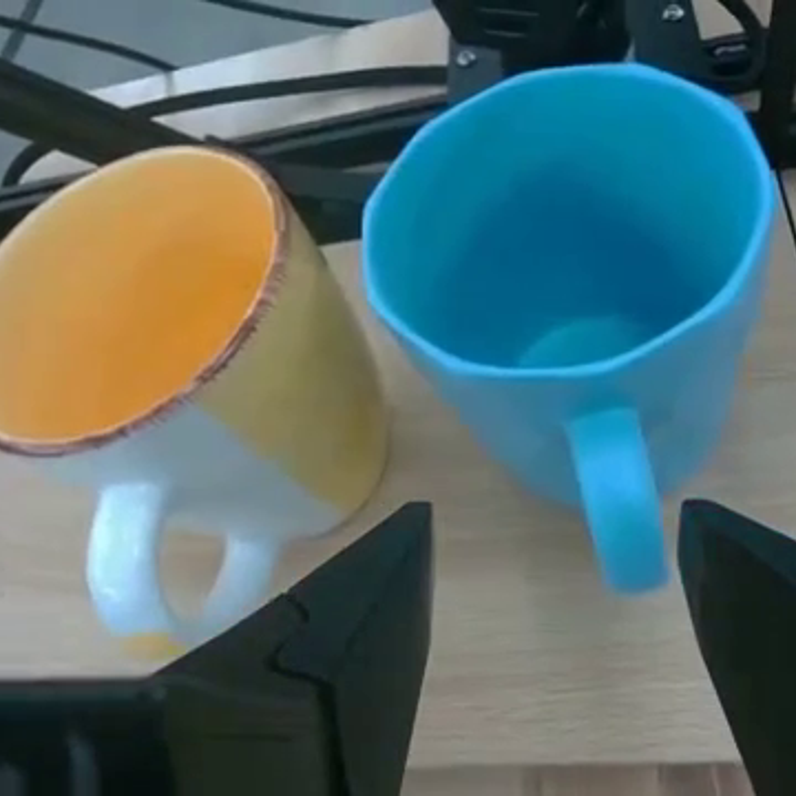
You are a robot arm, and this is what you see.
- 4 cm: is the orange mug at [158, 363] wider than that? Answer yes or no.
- yes
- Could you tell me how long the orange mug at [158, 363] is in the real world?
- around 11.6 cm
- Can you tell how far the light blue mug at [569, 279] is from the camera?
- around 22.3 cm
